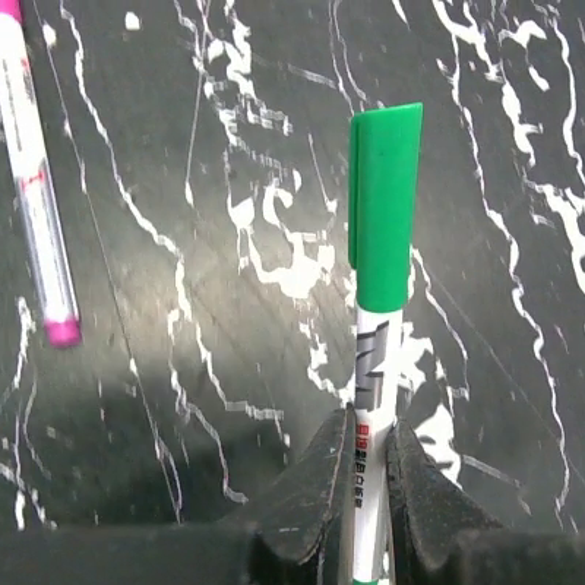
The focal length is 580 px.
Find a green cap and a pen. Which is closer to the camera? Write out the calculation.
Green cap: pixel (383, 135), depth ≈ 10.5 cm
Pen: pixel (6, 87), depth ≈ 17.3 cm
Comparison: 10.5 < 17.3
Closer to the camera: green cap
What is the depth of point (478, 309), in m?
0.240
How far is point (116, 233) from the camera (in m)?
0.192
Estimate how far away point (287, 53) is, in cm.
21.4
